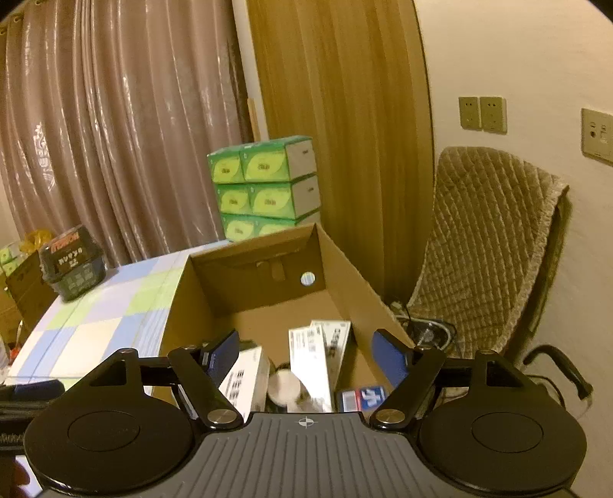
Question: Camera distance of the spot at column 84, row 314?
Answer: The spot at column 84, row 314 sits about 21.6 inches away.

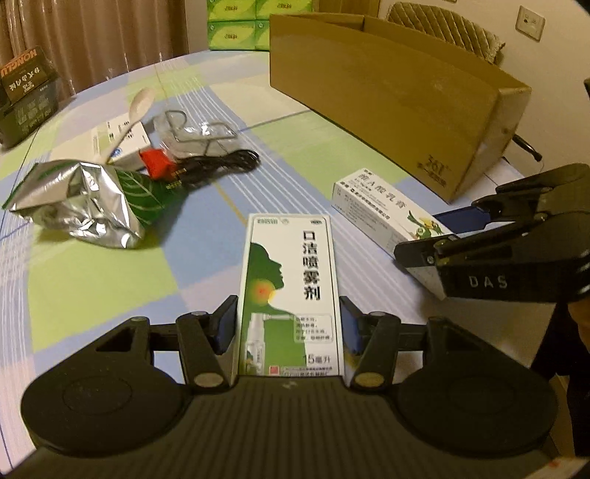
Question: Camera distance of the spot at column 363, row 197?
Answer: The spot at column 363, row 197 sits about 8.1 inches away.

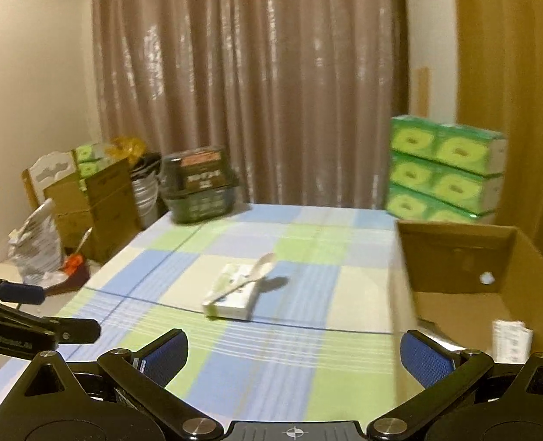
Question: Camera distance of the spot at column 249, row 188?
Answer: The spot at column 249, row 188 sits about 68.9 inches away.

